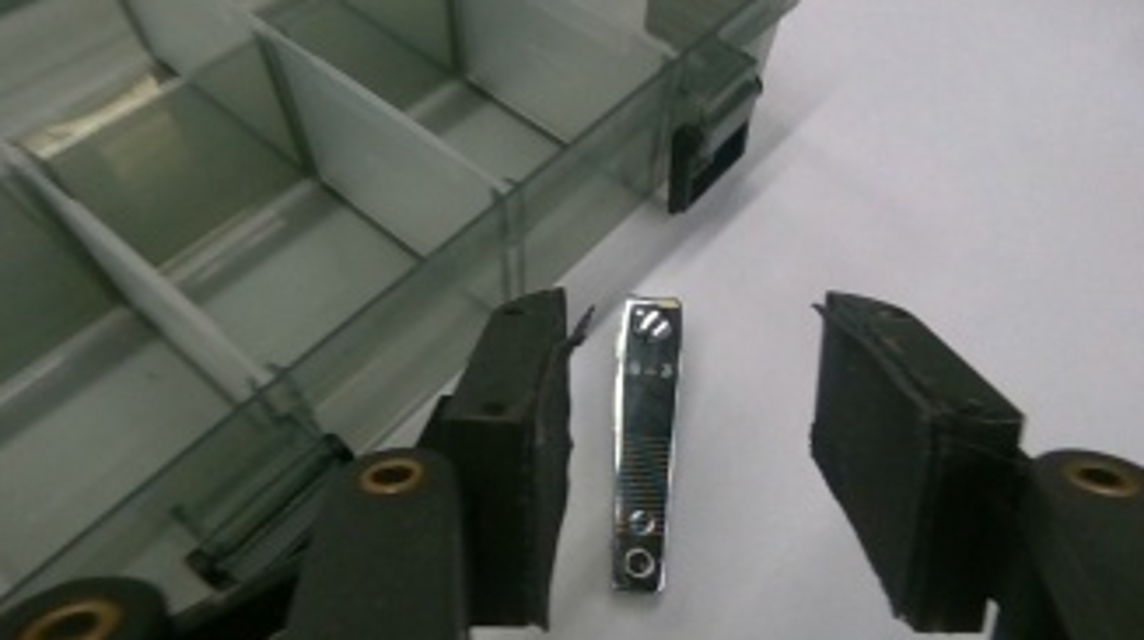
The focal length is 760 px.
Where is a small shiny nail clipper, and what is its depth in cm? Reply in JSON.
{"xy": [645, 449], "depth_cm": 14.1}
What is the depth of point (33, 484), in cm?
13.7
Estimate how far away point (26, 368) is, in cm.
14.7
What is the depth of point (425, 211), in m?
0.152
